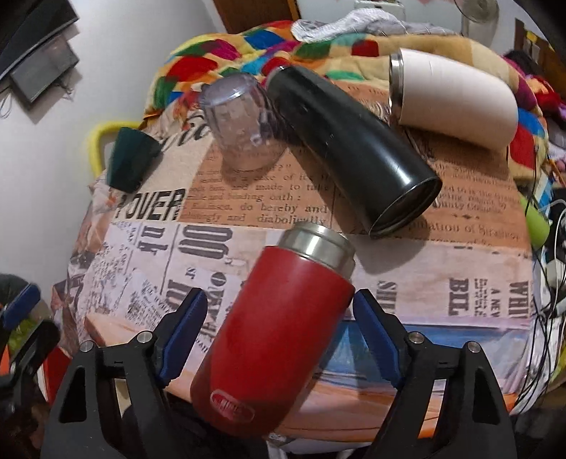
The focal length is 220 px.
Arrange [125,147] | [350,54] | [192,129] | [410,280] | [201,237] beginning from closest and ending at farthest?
[410,280], [201,237], [125,147], [192,129], [350,54]

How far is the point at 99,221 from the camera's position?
15.14 inches

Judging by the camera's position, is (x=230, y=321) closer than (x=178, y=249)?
Yes

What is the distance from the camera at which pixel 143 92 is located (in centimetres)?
115.0

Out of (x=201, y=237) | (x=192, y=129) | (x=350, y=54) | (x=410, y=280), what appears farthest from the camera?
(x=350, y=54)

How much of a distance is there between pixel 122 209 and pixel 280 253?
29.3cm

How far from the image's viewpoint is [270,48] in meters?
0.601

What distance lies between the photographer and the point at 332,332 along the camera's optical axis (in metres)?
0.109

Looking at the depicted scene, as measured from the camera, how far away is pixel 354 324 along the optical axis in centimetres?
13.7

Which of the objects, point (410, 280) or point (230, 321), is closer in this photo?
point (230, 321)

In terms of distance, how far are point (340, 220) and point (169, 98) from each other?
643 mm

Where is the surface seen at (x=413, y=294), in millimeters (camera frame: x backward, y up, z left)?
(-134, -45, -93)

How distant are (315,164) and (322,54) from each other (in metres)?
0.548

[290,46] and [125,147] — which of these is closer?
[125,147]

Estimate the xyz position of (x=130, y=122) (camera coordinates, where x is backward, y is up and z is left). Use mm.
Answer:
(-1086, 721, 998)

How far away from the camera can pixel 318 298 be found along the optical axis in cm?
10.1

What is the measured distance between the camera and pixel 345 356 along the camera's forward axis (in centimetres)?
12.9

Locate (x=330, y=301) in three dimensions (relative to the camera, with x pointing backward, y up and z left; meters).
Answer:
(-0.104, -0.035, -0.023)

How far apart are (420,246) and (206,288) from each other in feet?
0.579

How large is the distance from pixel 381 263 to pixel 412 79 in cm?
15.8

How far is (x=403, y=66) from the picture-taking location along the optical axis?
0.428 feet

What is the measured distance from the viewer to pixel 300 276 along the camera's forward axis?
103mm

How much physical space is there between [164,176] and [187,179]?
5.4 centimetres
